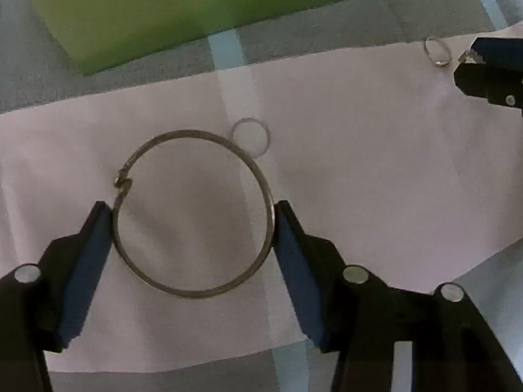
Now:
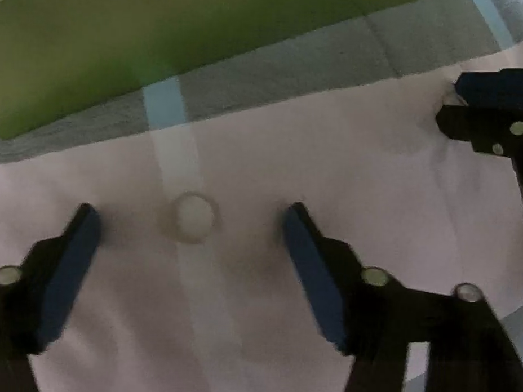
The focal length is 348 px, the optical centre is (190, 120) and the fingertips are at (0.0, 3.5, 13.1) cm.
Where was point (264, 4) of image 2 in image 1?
out of view
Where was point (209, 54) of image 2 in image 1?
[261, 14]
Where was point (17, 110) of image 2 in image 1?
[105, 48]
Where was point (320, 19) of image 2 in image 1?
out of view
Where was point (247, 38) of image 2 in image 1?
[291, 3]
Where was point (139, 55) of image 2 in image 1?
[203, 13]
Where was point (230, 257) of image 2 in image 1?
[281, 170]
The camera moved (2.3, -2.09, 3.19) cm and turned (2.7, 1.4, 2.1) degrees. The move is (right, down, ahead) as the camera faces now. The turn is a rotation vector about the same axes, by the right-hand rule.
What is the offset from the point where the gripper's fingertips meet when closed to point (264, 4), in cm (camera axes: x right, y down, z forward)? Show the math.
Same point in image 1: out of view, so can't triangulate
Depth ≈ 11.7 cm
Right of the camera ≈ 2.6 cm
Down from the camera ≈ -4.1 cm
Offset = (right, down, depth) − fingertips = (2.6, -4.1, 11.7) − (0.0, 3.5, 13.1) = (2.6, -7.6, -1.4) cm
If I closed now, would that point be between the fingertips? no
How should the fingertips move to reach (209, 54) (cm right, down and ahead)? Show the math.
Same point in image 1: (261, 14)
Lens distortion: too large to triangulate
Depth ≈ 13.7 cm
Right of the camera = (x − centre x) × depth ÷ focal length = (209 − 190) × 13.7 ÷ 348 = 0.7 cm
Down from the camera = (y − centre y) × depth ÷ focal length = (54 − 120) × 13.7 ÷ 348 = -2.6 cm
Offset = (right, down, depth) − fingertips = (0.7, -2.6, 13.7) − (0.0, 3.5, 13.1) = (0.7, -6.1, 0.6) cm
If I closed now, would that point be between the fingertips? no
